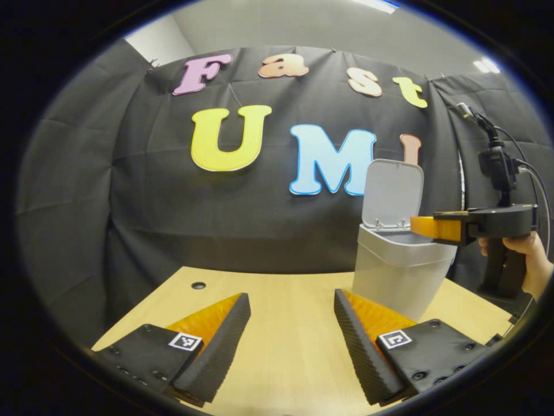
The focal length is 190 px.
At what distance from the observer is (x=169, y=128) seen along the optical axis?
655 mm

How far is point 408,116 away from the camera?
60.0 centimetres

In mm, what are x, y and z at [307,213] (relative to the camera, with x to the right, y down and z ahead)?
(115, 23, 696)

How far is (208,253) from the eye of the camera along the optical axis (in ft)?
2.40

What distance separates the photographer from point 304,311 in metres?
0.48

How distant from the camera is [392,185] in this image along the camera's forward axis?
0.46m

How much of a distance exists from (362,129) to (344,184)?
279mm

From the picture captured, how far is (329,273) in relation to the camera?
742 mm

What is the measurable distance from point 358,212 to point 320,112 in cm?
48.2

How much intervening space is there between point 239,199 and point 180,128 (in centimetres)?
44.8

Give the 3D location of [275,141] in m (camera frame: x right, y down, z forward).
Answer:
(-0.008, -0.285, 0.662)

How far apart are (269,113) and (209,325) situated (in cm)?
75.0

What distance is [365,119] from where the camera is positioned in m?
0.62

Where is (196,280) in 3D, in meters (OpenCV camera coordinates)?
(-0.339, 0.335, 0.661)

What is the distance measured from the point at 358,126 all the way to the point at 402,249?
1.942 feet

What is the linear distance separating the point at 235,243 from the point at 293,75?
857 millimetres

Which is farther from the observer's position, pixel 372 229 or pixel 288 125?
pixel 288 125

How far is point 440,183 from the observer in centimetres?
62.7

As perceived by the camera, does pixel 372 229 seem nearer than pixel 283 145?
Yes

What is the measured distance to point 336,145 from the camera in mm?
648
